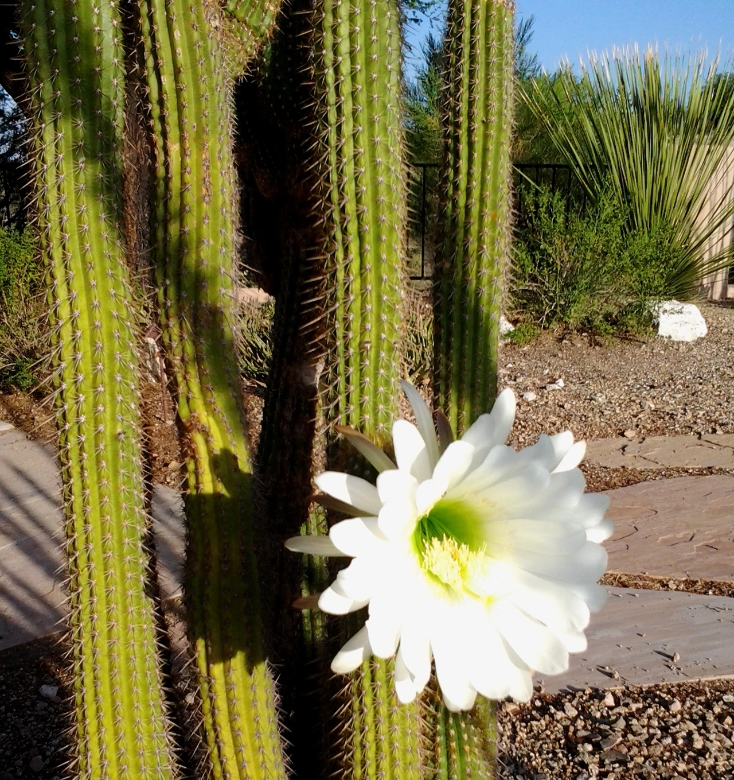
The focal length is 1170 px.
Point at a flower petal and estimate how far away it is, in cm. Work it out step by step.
Position in the image: (565, 564)
Edge pixels: (512, 562), (605, 565)
Span in pixels = sqrt((605 - 512)**2 + (565 - 562)**2) = 93 px
True span ~ 5.1 cm
Depth = focal length * true span / span in pixels = 1170 * 5.1 / 93 = 64.2 cm
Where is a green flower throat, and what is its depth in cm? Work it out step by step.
Position in the image: (451, 543)
Edge pixels: (447, 500), (453, 590)
Span in pixels = sqrt((453 - 447)**2 + (590 - 500)**2) = 90 px
True span ~ 4.9 cm
Depth = focal length * true span / span in pixels = 1170 * 4.9 / 90 = 63.7 cm
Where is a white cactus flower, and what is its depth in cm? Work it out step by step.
Position in the image: (466, 556)
Edge pixels: (447, 706), (506, 390)
Span in pixels = sqrt((506 - 447)**2 + (706 - 390)**2) = 321 px
True span ~ 17.4 cm
Depth = focal length * true span / span in pixels = 1170 * 17.4 / 321 = 63.4 cm
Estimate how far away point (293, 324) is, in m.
0.783
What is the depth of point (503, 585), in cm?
63.7
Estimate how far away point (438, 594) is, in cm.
63.6
